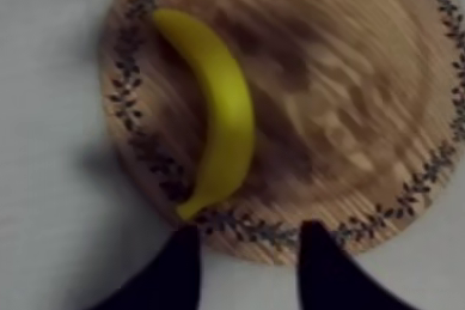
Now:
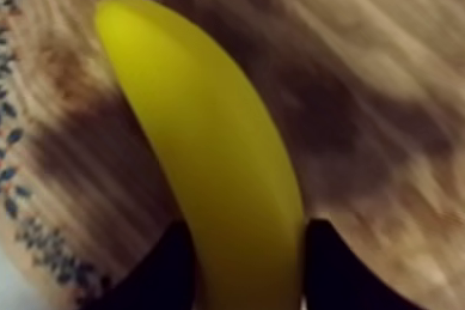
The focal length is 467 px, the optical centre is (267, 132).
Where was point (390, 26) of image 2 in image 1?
[320, 30]
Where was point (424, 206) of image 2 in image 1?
[353, 122]
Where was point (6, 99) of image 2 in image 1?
[134, 66]
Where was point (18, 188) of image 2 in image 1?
[135, 115]
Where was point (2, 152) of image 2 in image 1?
[129, 94]
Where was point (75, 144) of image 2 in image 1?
[171, 90]
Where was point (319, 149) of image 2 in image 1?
[293, 91]
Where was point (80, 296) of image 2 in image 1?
[165, 183]
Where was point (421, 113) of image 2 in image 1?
[341, 71]
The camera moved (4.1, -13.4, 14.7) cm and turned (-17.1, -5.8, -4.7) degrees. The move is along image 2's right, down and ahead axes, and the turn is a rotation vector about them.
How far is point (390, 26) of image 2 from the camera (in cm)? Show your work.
In image 1: (320, 30)
Lens distortion: too large to triangulate
Estimated depth ≈ 16.0 cm
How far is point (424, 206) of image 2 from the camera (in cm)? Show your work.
In image 1: (353, 122)
Lens distortion: too large to triangulate
Estimated depth ≈ 18.2 cm
